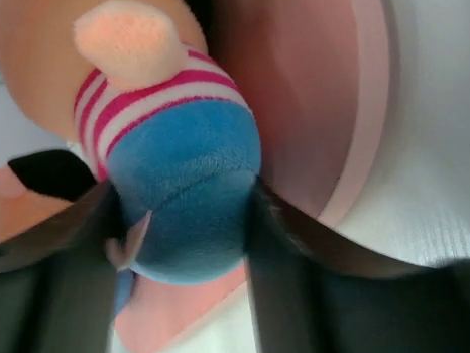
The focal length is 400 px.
Query: The doll at (106, 64) is on the left or the right of the end effector? Use a full sentence.
Result: With the gripper as reference, the doll at (106, 64) sits to the left.
Query: In the direction the fingers point, how far is the doll at (106, 64) ahead of the jaws? Use a full sentence.
Result: The gripper's remaining advance to be level with the doll at (106, 64) is 0.6 cm.
